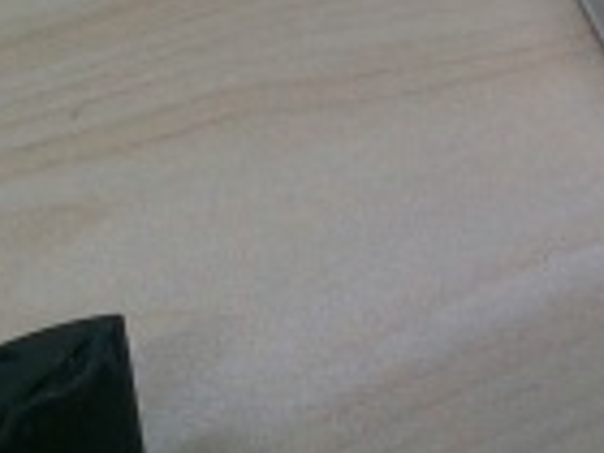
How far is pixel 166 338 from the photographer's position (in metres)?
0.112

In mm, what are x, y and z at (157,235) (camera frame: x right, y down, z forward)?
(-17, 1, 119)

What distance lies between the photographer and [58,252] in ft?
0.396

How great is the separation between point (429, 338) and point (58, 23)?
0.070 meters

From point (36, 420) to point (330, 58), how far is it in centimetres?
6.9

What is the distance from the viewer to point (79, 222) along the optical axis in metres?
0.123

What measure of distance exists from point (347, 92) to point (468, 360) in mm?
41

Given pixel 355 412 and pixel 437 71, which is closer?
pixel 355 412

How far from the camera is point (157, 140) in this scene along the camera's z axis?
4.99 inches

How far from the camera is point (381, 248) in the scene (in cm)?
11.2

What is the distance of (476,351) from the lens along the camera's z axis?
103 mm

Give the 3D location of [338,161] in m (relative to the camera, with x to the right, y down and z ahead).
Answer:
(0.005, -0.008, 0.120)

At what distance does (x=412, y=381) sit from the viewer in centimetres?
10.3

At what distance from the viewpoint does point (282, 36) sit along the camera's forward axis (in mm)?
132

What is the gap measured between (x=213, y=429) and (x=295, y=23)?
0.057m

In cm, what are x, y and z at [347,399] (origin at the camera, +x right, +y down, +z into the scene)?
(0.5, 1.9, 10.3)

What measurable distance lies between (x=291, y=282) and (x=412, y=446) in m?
0.025

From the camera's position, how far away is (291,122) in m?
0.124

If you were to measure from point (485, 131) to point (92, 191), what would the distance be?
4.9 centimetres
